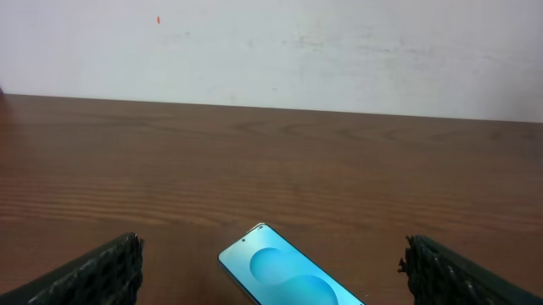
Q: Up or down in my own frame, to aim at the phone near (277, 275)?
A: down
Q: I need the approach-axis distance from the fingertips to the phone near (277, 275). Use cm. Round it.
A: 11
